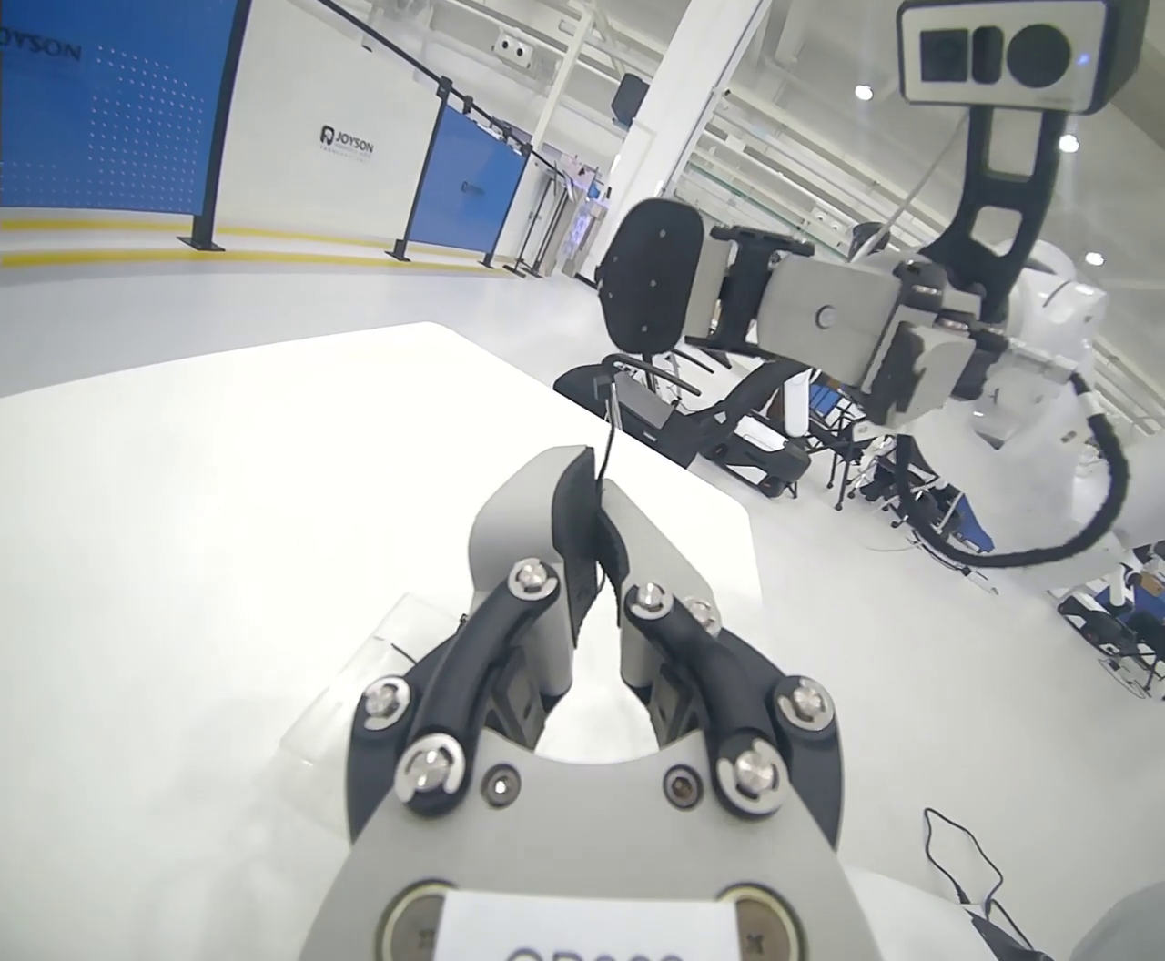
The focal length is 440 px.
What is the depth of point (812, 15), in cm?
366.8
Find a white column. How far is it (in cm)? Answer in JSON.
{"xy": [714, 35], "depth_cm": 387.0}
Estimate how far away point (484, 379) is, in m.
0.611
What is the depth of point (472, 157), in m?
3.154
